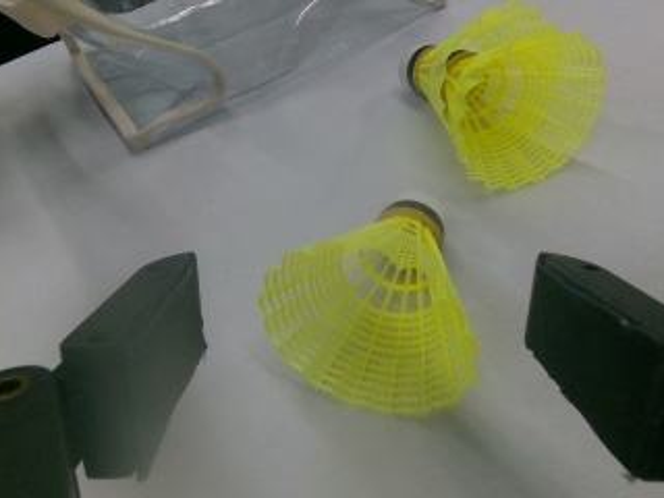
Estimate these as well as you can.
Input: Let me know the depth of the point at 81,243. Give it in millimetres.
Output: 230
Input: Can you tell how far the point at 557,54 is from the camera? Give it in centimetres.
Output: 18.4
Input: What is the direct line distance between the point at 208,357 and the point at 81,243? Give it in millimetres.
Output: 110
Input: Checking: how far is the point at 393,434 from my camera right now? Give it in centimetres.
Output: 14.1
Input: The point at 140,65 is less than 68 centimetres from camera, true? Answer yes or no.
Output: Yes.
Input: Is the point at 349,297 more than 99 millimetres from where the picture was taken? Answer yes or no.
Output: Yes.
